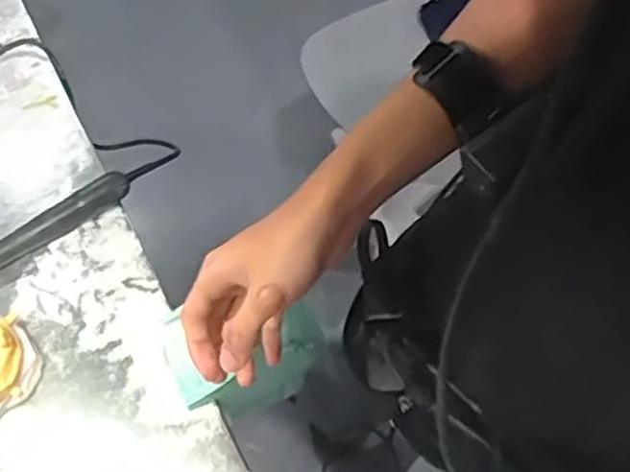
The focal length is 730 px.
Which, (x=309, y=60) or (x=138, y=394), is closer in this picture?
(x=138, y=394)

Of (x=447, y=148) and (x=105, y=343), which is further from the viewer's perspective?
(x=105, y=343)

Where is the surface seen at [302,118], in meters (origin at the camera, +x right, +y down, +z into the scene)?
(-0.027, -0.268, 1.660)

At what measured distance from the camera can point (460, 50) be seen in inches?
17.09

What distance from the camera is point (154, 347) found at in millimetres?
574

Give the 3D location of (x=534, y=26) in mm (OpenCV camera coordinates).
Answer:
(126, -121, 425)

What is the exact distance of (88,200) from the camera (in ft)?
2.04

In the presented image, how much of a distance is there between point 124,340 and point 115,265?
0.07m

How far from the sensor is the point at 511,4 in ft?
1.42

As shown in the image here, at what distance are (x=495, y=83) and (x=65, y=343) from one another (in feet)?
1.24

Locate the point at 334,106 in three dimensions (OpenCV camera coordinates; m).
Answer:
(0.031, -0.207, 1.162)

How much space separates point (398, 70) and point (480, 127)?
2.556ft

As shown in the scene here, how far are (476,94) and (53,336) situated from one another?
37.3 cm

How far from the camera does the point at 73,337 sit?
1.889ft

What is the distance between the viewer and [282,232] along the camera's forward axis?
1.393ft

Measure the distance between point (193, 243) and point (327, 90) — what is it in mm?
558

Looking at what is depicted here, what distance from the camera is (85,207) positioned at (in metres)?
0.62

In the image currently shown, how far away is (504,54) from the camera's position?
16.78 inches

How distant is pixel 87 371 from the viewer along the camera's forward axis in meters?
0.56

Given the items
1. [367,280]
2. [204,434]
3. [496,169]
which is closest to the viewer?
[496,169]

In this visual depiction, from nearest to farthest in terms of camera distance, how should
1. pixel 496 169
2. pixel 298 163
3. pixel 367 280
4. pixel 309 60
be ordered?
pixel 496 169 → pixel 367 280 → pixel 309 60 → pixel 298 163

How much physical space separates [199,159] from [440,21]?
68.6 centimetres

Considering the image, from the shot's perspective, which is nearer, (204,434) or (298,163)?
(204,434)
